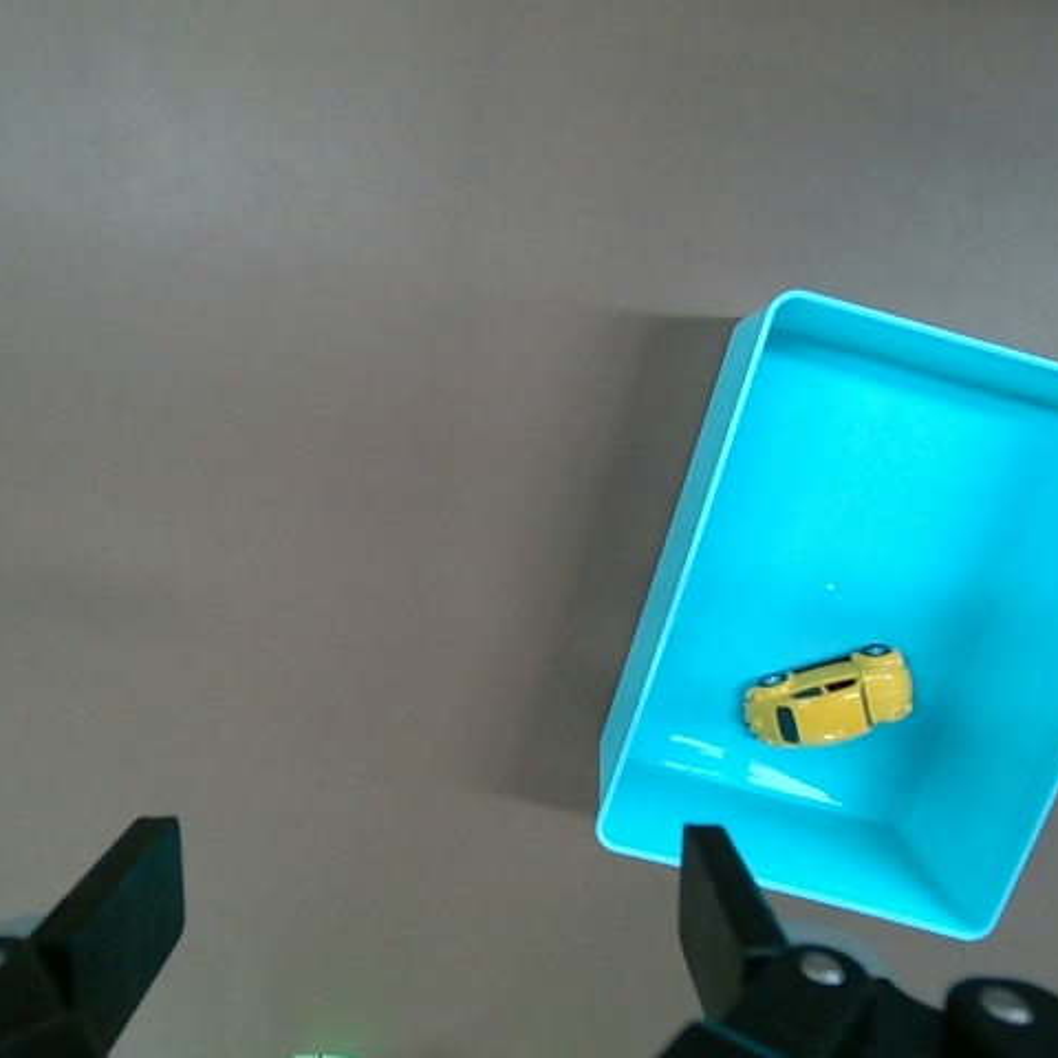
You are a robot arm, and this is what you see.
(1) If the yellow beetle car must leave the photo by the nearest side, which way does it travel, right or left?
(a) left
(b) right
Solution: (b) right
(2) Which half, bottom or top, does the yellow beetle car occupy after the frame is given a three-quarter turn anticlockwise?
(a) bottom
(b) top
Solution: (a) bottom
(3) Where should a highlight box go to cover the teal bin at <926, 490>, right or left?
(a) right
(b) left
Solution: (a) right
